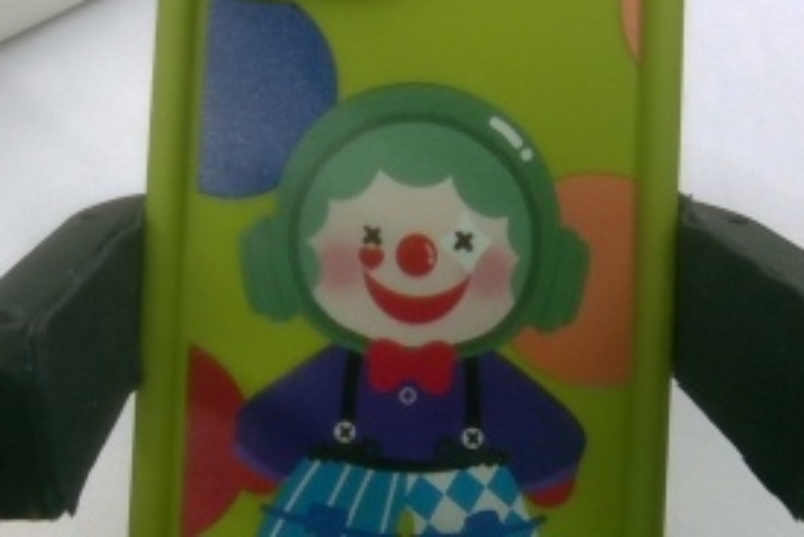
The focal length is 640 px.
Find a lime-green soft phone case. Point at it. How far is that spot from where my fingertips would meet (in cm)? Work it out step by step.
Where the fingertips would meet: at (392, 233), depth ≈ 11.2 cm
Lime-green soft phone case: at (409, 221), depth ≈ 8.1 cm
Ahead = object depth - fingertip depth = 8.1 - 11.2 = -3.1 cm
Right of the fingertips ≈ 0.0 cm
Down from the fingertips ≈ -0.4 cm
Total distance = √(ahead² + right² + down²) = √((-3.1)² + 0.0² + (-0.4)²) = 3.1 cm
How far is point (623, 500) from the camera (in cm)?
8.0
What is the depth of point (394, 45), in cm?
8.3
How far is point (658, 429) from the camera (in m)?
0.081
